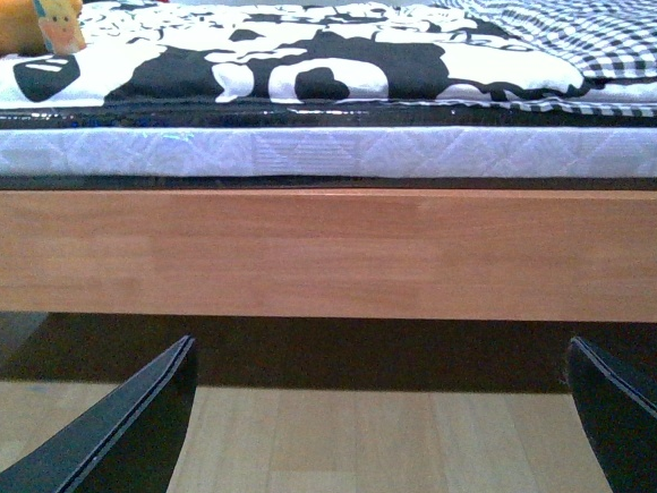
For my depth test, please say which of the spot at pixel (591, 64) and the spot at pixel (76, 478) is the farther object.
Probably the spot at pixel (591, 64).

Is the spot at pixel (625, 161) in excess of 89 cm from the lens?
no

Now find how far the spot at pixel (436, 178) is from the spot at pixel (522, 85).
Around 12.7 cm, point to point.

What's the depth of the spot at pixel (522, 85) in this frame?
45.9 cm from the camera.

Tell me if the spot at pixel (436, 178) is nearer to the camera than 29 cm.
no

